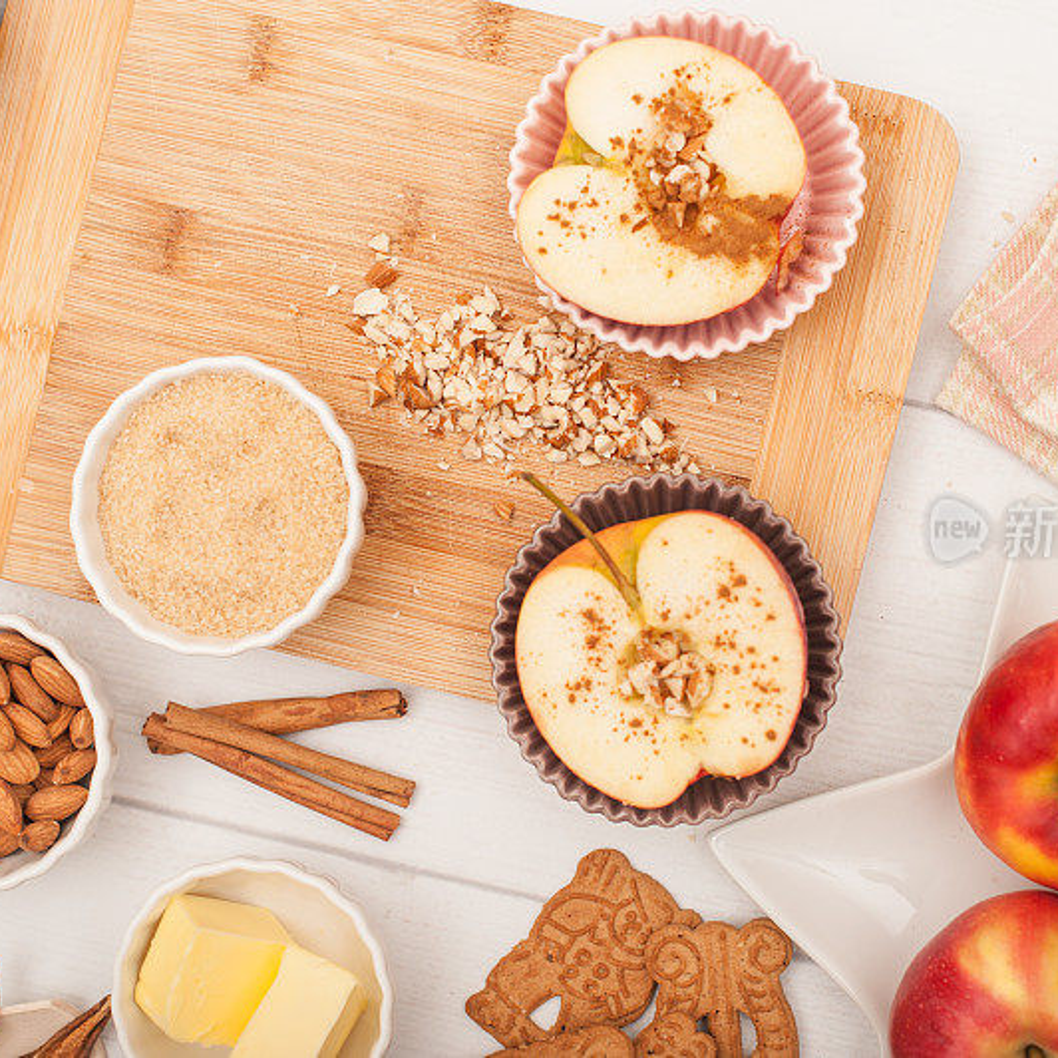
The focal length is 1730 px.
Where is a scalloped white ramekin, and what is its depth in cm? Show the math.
Location: (98, 547)
Edge pixels: (78, 551), (356, 464)
Apparent size = sqrt((356 - 78)**2 + (551 - 464)**2) = 291 px
Actual size ~ 8.0 cm
Depth = focal length * actual size / apparent size = 1730 * 8.0 / 291 = 47.6 cm
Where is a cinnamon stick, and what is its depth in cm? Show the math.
Location: (277, 780)
Edge pixels: (144, 722), (396, 828)
Apparent size = sqrt((396 - 144)**2 + (828 - 722)**2) = 273 px
Actual size ~ 7.9 cm
Depth = focal length * actual size / apparent size = 1730 * 7.9 / 273 = 50.1 cm
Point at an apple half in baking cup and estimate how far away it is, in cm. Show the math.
Location: (693, 615)
Edge pixels: (535, 722), (794, 589)
Apparent size = sqrt((794 - 535)**2 + (722 - 589)**2) = 291 px
Actual size ~ 7.5 cm
Depth = focal length * actual size / apparent size = 1730 * 7.5 / 291 = 44.6 cm
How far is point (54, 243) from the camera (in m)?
0.494
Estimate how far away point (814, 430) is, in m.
0.488
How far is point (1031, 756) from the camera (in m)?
0.437
